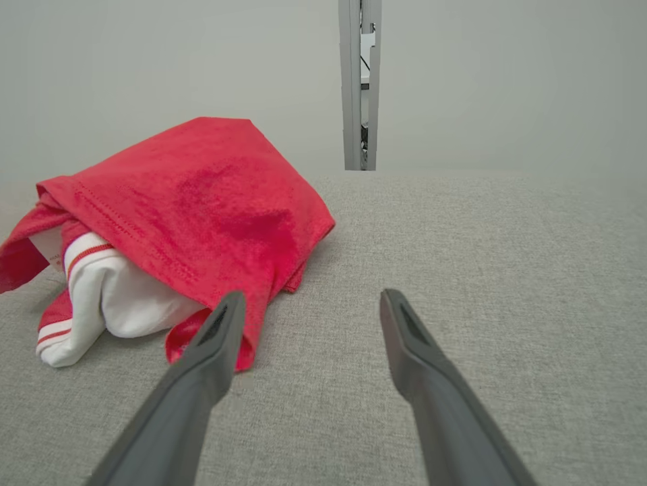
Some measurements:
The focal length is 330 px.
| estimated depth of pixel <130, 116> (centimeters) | 68.4 |
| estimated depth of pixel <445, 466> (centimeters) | 6.4 |
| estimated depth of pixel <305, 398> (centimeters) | 16.6 |
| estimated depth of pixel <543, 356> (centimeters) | 18.1 |
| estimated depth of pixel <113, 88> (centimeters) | 65.2 |
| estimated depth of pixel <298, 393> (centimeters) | 16.8 |
